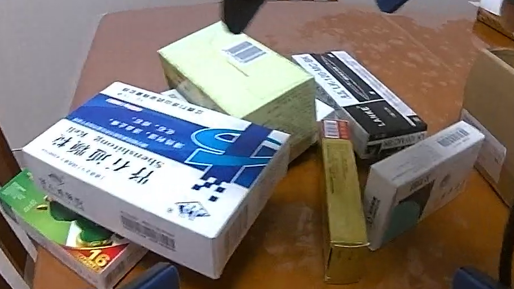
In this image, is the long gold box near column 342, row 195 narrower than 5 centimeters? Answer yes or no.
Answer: yes
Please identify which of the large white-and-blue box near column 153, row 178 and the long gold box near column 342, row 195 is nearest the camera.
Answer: the large white-and-blue box
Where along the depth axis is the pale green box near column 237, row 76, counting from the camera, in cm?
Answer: about 30.5 centimeters
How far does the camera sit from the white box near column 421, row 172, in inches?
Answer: about 10.8 inches
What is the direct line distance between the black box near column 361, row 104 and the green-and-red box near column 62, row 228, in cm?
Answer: about 26.0 centimeters
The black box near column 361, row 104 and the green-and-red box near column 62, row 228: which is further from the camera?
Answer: the black box
